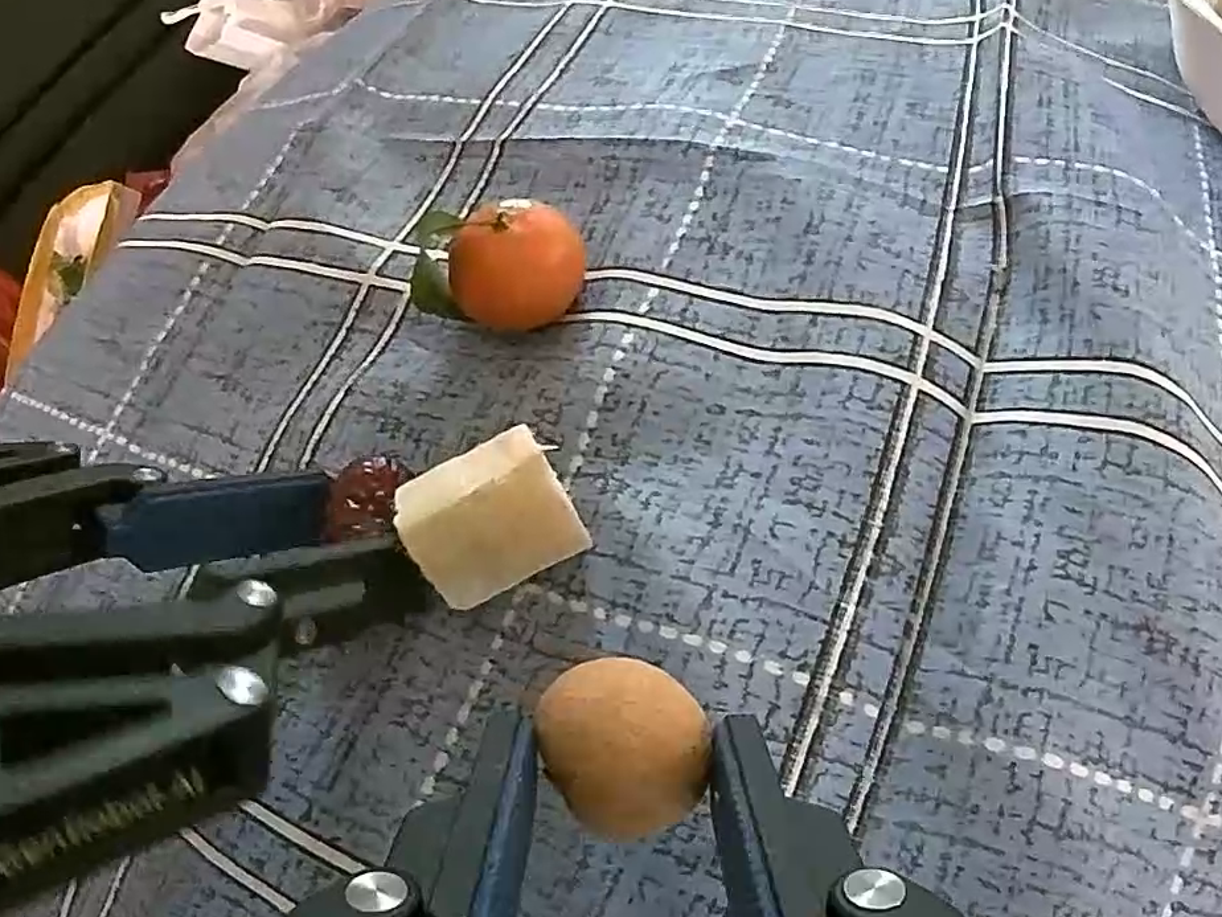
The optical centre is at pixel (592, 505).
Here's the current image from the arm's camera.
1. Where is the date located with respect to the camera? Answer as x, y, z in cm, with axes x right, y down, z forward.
[-5.7, -0.7, 17.8]
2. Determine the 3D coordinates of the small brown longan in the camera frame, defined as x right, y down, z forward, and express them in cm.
[0.1, 3.3, 11.2]
